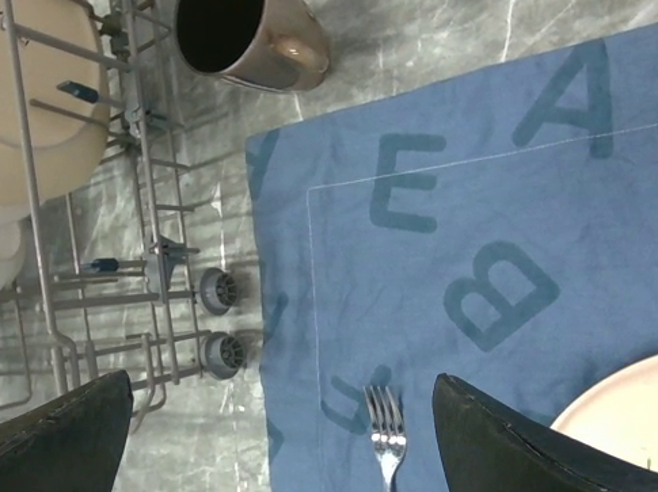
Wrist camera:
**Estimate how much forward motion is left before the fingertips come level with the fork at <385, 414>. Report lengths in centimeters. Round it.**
About 9 centimeters

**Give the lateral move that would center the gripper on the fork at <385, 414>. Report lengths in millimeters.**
Right 61 millimeters

